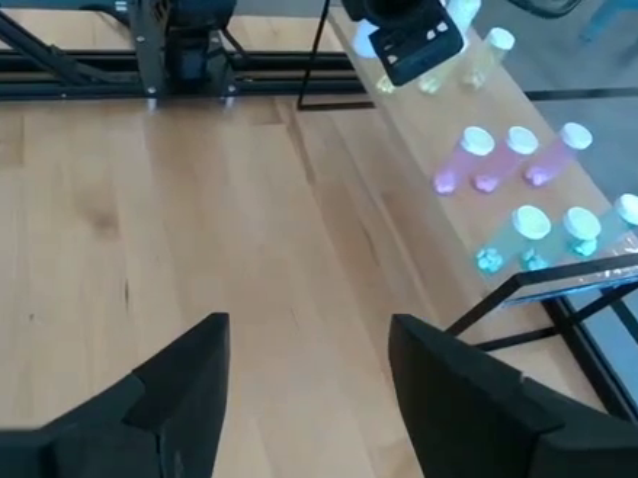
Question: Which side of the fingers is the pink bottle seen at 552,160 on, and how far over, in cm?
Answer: right by 26.2

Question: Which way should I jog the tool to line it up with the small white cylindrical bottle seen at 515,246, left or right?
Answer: right

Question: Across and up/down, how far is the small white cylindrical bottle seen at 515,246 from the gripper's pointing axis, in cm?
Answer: right by 18.4; down by 6.4

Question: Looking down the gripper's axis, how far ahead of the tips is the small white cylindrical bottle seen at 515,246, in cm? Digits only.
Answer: 24.7

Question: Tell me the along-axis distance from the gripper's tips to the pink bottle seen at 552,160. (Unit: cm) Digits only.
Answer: 35.0

